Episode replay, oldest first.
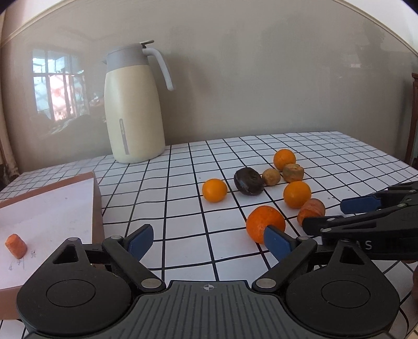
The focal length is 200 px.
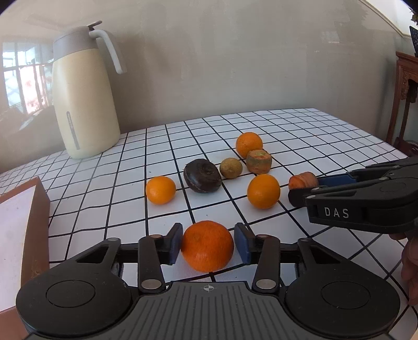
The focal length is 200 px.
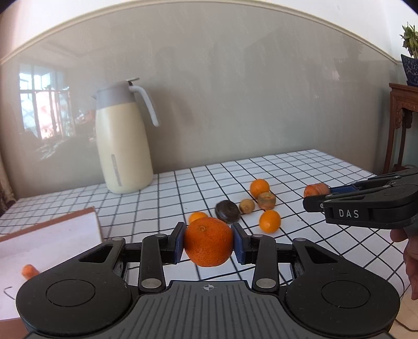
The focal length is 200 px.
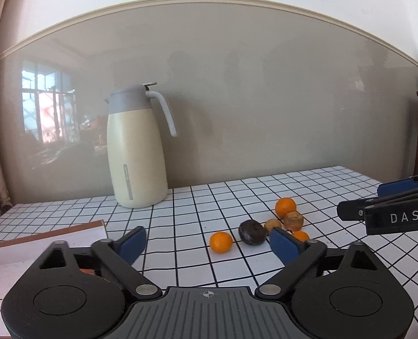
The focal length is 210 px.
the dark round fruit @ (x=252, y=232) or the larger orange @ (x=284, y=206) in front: the dark round fruit
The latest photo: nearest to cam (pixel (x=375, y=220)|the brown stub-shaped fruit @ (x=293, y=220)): pixel (x=375, y=220)
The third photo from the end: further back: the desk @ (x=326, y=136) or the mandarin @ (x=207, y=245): the desk
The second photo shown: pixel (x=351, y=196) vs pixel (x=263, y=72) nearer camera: pixel (x=351, y=196)
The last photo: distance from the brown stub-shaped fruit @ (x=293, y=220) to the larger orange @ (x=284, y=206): 37 mm
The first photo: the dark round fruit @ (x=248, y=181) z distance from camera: 258 mm
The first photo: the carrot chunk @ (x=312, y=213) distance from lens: 183 mm
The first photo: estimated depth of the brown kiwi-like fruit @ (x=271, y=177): 276 mm
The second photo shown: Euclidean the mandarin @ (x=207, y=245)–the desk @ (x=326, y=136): 369 mm
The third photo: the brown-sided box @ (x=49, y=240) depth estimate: 265 mm
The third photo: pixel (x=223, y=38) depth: 491 mm
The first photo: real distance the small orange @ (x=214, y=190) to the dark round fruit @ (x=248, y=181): 48 mm
